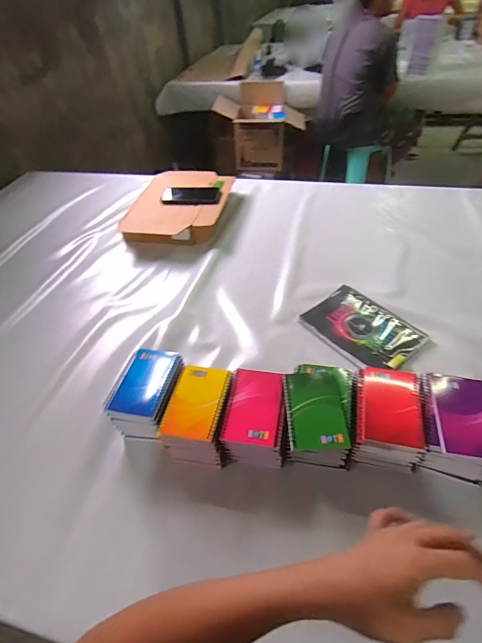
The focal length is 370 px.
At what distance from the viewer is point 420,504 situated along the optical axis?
52.4 centimetres

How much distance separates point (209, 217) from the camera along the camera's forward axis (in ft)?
3.317

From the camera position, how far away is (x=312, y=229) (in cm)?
101.2

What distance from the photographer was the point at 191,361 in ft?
2.455

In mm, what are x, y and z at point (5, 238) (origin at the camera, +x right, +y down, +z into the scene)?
(-691, -244, 1078)

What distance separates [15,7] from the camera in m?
1.310

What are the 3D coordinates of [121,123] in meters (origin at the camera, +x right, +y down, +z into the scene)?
(-0.676, -1.113, 2.068)

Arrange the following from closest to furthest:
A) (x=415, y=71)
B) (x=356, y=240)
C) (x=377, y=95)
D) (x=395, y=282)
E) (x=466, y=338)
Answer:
1. (x=466, y=338)
2. (x=395, y=282)
3. (x=356, y=240)
4. (x=377, y=95)
5. (x=415, y=71)

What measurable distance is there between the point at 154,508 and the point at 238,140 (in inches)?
77.20

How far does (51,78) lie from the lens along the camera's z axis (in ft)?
4.813

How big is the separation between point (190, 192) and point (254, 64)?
154.3 cm

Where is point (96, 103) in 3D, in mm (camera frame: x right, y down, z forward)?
(-744, -1120, 1883)

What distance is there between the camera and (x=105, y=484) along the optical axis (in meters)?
0.583

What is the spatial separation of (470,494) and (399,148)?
6.177 ft

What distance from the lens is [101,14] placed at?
176.5 centimetres

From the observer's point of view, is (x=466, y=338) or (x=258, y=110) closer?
(x=466, y=338)

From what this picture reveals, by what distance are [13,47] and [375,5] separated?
58.05 inches

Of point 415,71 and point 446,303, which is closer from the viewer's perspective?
point 446,303

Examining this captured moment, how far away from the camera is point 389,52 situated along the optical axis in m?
1.613

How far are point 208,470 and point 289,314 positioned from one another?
370 mm

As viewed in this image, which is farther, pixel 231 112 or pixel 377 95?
pixel 231 112

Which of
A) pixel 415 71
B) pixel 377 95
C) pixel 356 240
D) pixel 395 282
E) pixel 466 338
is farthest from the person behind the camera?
pixel 415 71

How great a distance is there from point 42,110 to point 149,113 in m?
0.887
